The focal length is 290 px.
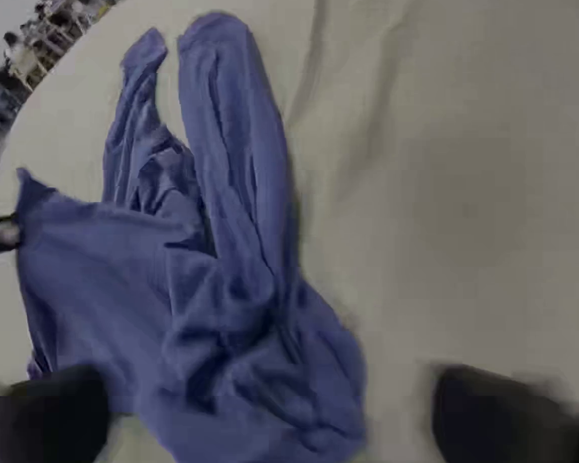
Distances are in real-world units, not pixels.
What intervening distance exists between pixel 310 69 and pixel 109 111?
1.175 ft

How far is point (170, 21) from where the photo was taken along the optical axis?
0.415 metres

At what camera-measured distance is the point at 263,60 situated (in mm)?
268

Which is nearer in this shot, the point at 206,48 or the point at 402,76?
the point at 402,76

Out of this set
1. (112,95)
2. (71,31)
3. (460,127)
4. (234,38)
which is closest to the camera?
(460,127)

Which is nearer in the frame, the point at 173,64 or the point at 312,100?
the point at 312,100

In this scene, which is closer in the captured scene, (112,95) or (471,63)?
(471,63)

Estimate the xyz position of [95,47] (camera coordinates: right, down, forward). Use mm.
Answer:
(-581, -569, 622)

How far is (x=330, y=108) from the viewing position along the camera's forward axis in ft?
0.728

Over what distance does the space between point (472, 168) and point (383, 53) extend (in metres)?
0.131

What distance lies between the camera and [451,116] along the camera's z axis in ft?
0.599

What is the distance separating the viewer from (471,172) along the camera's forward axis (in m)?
0.173

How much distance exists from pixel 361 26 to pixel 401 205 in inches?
7.57

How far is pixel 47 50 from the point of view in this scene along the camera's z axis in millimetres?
3202

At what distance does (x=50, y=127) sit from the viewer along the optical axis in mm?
537

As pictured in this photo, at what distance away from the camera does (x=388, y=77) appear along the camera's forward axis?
21.0 cm

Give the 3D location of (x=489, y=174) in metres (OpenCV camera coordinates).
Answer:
(0.140, -0.040, 0.168)

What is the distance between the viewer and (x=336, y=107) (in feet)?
0.720

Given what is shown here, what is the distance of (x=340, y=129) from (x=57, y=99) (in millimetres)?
881

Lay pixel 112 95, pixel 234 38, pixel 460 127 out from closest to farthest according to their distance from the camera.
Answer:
pixel 460 127 < pixel 234 38 < pixel 112 95

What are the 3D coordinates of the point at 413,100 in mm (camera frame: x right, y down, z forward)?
(98, -102, 198)

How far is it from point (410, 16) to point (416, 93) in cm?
11.2

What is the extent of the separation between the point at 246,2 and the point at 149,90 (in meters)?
0.195
